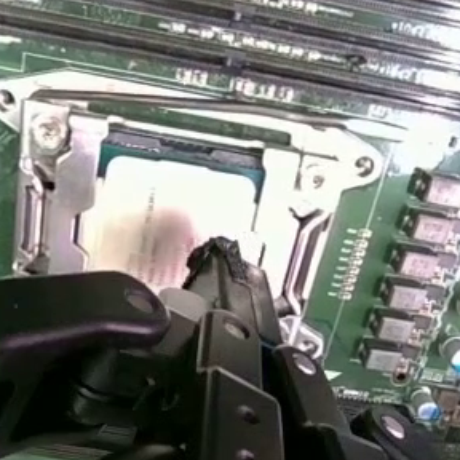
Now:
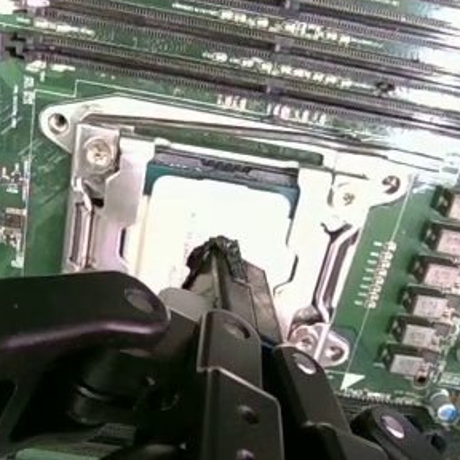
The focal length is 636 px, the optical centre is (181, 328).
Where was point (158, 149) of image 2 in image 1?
[113, 127]
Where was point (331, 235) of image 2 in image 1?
[300, 221]
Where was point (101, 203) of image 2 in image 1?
[52, 187]
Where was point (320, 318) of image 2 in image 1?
[290, 310]
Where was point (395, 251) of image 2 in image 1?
[370, 239]
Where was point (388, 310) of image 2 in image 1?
[365, 302]
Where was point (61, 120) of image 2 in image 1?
[8, 97]
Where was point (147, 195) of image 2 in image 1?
[101, 178]
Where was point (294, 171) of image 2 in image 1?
[259, 152]
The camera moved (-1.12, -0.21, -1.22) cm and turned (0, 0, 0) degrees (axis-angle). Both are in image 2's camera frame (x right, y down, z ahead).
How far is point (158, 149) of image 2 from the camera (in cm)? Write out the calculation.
Same point in image 1: (113, 127)
Lens distortion: small
With the camera's turn undone = (113, 127) rotated by (0, 0, 0) degrees = (113, 127)
Disparity in x = 113 − 158 = -45 px
Pixels from centre = 113 − 181 = -68 px
Depth = (focal length × move right − pixels from centre × move ahead) / disparity = (636 × (-1.12) − (-68) × (-1.22)) / (-45) = (-712.32 − 82.96) / (-45) = -795.28 / (-45) = 17.7 cm
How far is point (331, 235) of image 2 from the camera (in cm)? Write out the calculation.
Same point in image 1: (300, 221)
Lens distortion: small
With the camera's turn undone = (300, 221) rotated by (0, 0, 0) degrees = (300, 221)
Disparity in x = 300 − 331 = -31 px
Pixels from centre = 300 − 181 = 119 px
Depth = (focal length × move right − pixels from centre × move ahead) / disparity = (636 × (-1.12) − 119 × (-1.22)) / (-31) = (-712.32 − (-145.18)) / (-31) = -567.14 / (-31) = 18.3 cm
